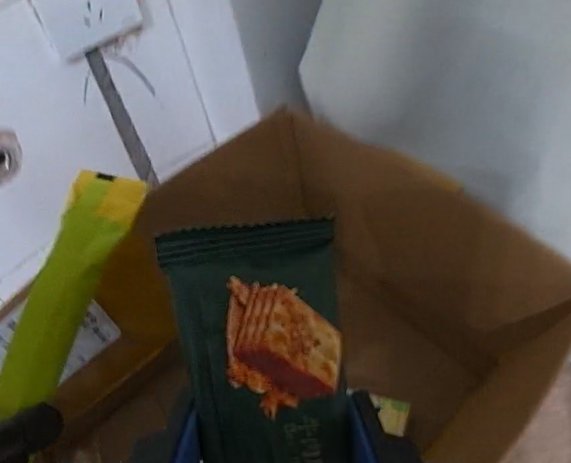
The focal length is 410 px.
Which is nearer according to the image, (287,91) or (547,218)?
(547,218)

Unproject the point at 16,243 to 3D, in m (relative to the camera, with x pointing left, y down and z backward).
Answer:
(0.270, 0.003, -0.350)

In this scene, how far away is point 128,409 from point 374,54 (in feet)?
1.003

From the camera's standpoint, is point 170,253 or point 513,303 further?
point 513,303

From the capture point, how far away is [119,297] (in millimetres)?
264

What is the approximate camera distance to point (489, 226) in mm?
196

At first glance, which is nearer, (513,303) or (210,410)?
(210,410)

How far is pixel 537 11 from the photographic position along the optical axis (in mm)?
110

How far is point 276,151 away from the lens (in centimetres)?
30.1

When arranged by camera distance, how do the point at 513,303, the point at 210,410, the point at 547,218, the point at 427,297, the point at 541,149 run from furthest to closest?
the point at 427,297 → the point at 513,303 → the point at 547,218 → the point at 541,149 → the point at 210,410

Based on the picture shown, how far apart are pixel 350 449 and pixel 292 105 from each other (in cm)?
25.9

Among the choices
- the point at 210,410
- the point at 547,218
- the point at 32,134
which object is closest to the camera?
the point at 210,410

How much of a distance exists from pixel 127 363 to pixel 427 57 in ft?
0.942

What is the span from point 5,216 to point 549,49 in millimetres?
425

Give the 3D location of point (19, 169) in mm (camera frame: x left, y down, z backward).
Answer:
(243, -66, -320)

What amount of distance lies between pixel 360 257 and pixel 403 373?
9.5 centimetres

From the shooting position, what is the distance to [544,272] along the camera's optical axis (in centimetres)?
17.9

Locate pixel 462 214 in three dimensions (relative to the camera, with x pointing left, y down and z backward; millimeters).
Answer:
(-96, -11, -208)

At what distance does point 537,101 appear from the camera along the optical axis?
13.9cm

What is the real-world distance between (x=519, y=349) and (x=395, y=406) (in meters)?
0.094

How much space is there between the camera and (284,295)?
104mm

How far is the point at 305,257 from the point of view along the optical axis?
0.107 metres

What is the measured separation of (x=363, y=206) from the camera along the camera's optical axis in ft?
0.914
